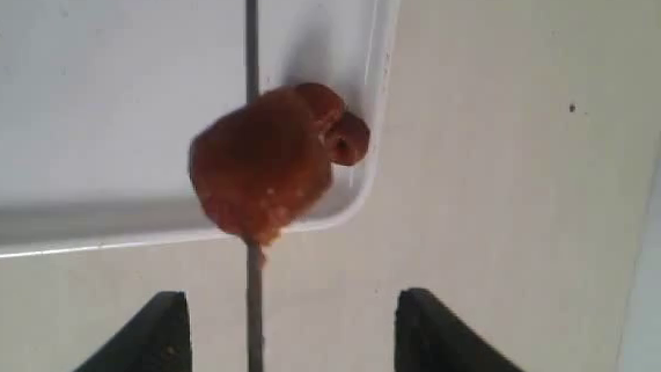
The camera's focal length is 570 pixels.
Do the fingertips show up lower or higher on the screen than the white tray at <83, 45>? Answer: lower
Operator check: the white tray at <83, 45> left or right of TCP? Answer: left
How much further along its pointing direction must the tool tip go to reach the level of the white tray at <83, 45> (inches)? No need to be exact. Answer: 5in
